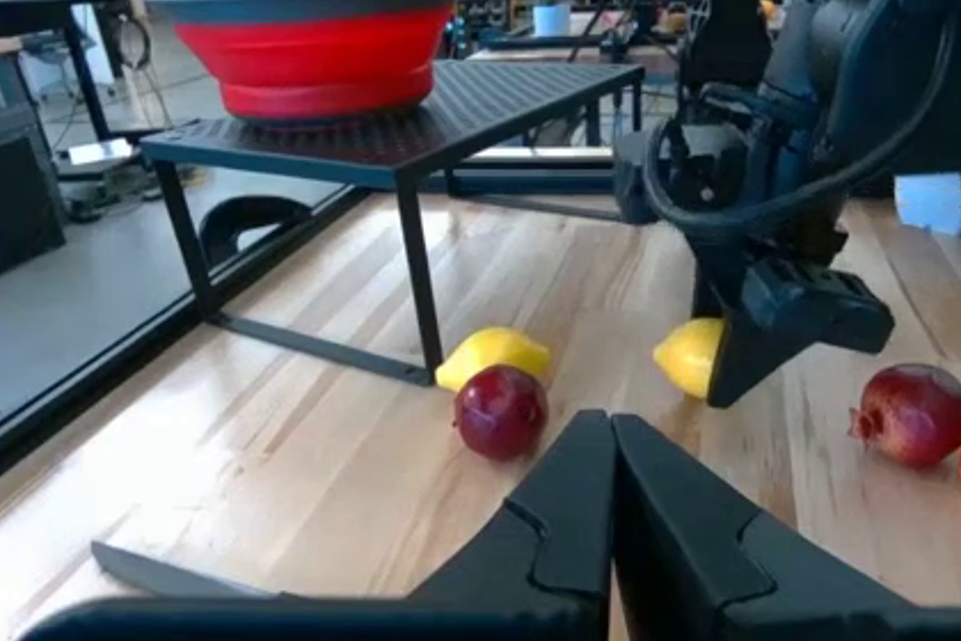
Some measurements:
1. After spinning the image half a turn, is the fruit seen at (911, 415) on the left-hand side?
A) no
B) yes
B) yes
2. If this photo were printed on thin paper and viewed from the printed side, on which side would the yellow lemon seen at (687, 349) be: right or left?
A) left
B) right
B) right
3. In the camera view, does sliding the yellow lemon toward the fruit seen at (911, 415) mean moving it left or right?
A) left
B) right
B) right
